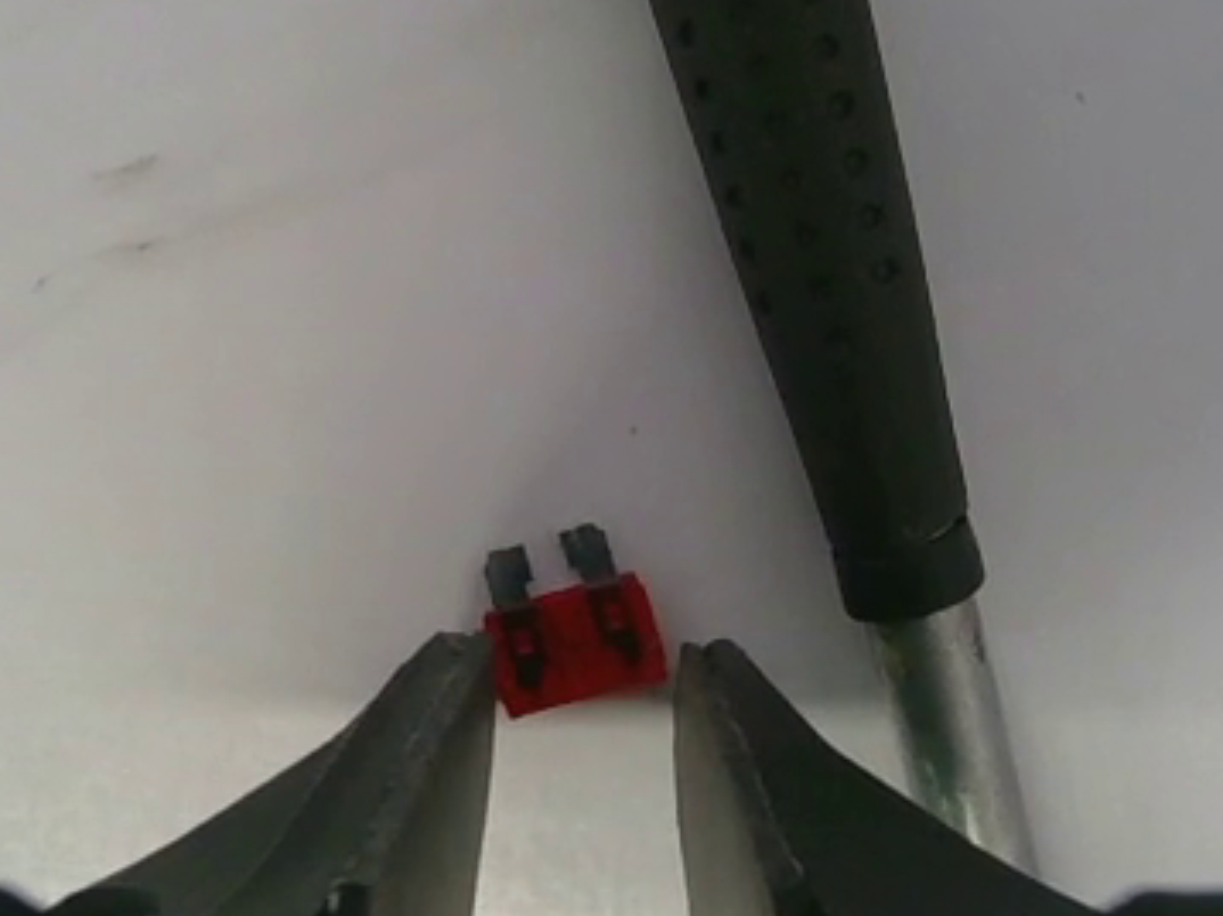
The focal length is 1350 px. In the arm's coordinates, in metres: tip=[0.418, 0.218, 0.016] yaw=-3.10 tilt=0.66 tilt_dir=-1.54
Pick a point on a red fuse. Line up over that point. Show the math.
Red fuse: pixel (585, 640)
Where the gripper would land: (556, 667)
Offset right in the image ≈ 0.003 m
Offset up in the image ≈ 0.004 m
Image right, in the arm's axes = (cos(yaw), sin(yaw)) = (cos(-3.10), sin(-3.10)) = (-0.999, -0.042)
Image up, in the arm's axes = (-sin(yaw), cos(yaw)) = (0.042, -0.999)
Move = offset right × image right + offset up × image up = 0.003 × (-0.999, -0.042) + 0.004 × (0.042, -0.999) = (-0.003, -0.004) m
Target = tip + move = (0.418, 0.218) + (-0.003, -0.004) = (0.415, 0.214) m
Distance to move = √((-0.003)² + (-0.004)²) = 0.005 m
Lined up before moving (within 0.02 m)? 0.005 < 0.02, so yes
